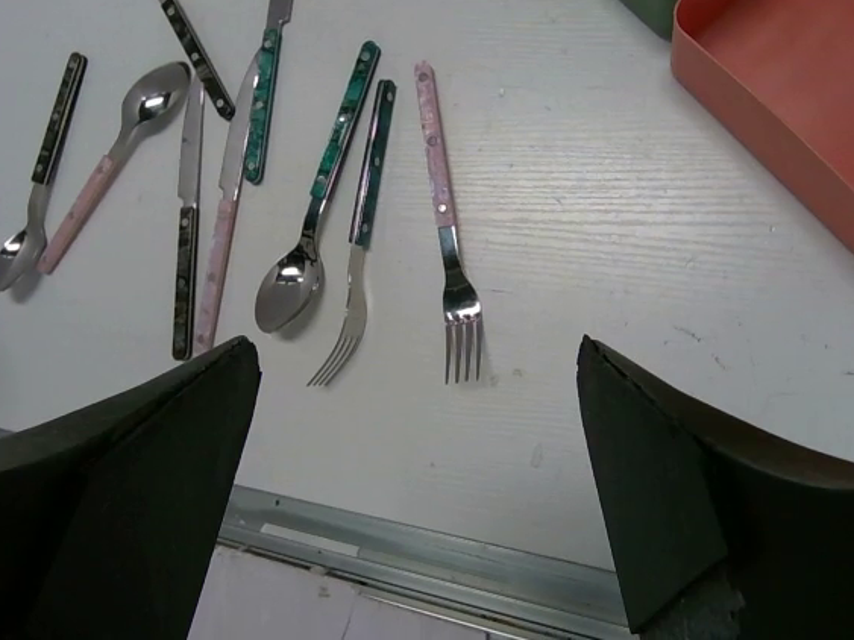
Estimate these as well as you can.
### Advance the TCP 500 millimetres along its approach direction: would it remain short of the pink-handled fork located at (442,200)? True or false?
False

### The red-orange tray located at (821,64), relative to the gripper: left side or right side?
Right

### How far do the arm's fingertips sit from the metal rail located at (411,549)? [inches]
10.9 inches

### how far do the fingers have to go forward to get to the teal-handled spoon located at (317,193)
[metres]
0.225 metres

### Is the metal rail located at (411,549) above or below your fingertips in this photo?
Below

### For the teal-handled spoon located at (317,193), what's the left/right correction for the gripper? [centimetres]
8.1 centimetres to the left

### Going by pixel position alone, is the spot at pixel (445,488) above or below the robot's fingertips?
Below

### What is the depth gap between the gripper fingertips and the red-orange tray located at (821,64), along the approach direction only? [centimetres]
22.2 centimetres

